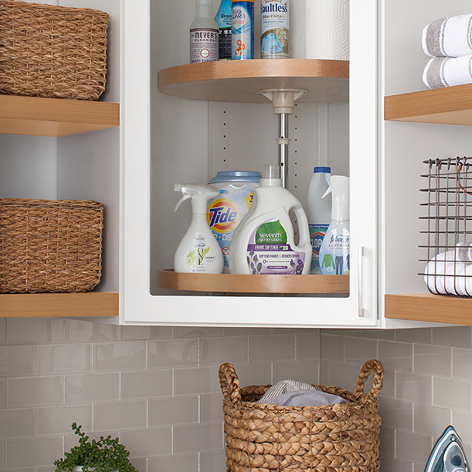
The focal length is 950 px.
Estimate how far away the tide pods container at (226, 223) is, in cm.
181.1
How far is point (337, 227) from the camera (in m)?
1.73
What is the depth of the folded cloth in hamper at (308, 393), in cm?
189.0
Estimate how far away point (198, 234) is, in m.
1.80
